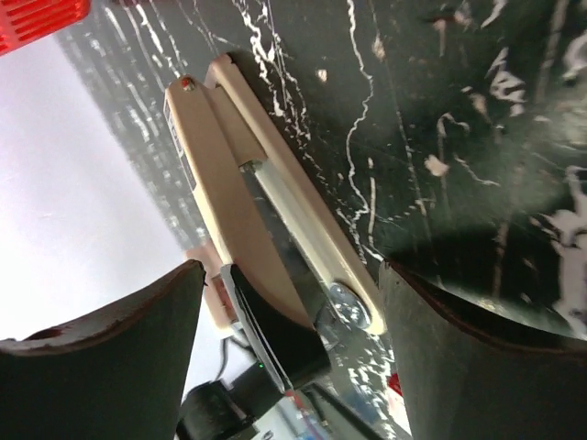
The distance from the camera to pixel 13,214 is 56.0 cm.
Measured from the camera, pixel 445,398 is 8.5 cm away.
The camera is separated from pixel 371,322 by 18.6 cm.
The camera is separated from pixel 361,123 by 11.8 cm.
Going straight from pixel 197,301 to pixel 445,398 covers 9.2 cm.
The depth at pixel 197,301 is 13.9 cm.
